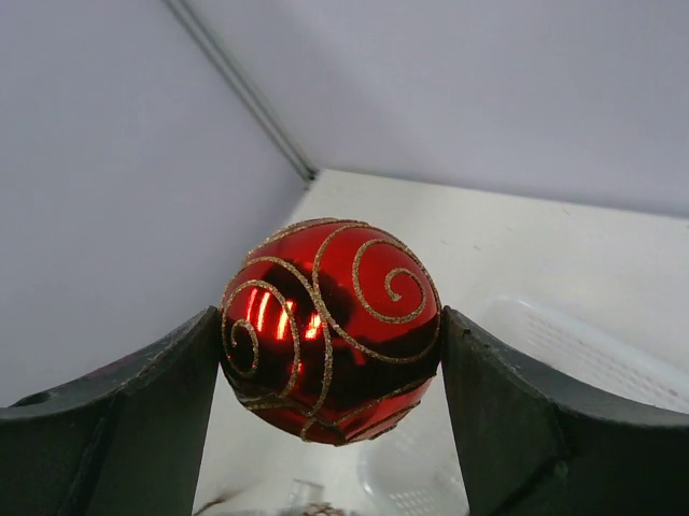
Estimate depth: the point at column 335, row 173. 894mm
Given the red glitter-swirl bauble at column 329, row 312 and the point at column 46, row 269, return the one closer to the camera. the red glitter-swirl bauble at column 329, row 312
Are the camera and the point at column 440, row 72 less than 410mm apart? Yes or no? no
From this vantage point, how far off is the point at column 343, row 83? 662mm
Tell me the distance between the camera and the point at column 193, row 244. 810mm
Of the point at column 457, row 371 and the point at column 2, row 200, is the latter farther from the camera? Yes or no? yes
